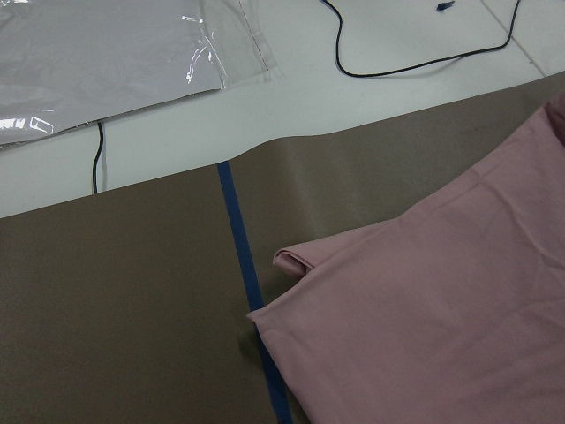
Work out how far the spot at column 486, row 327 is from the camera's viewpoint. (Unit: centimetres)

about 27.0 centimetres

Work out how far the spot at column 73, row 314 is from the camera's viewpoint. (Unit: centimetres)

about 29.3 centimetres

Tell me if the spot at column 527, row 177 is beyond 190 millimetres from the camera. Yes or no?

yes

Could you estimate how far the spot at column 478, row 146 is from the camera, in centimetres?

about 33.9 centimetres

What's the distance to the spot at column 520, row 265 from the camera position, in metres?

about 0.289 metres

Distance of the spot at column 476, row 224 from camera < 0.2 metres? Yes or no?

no

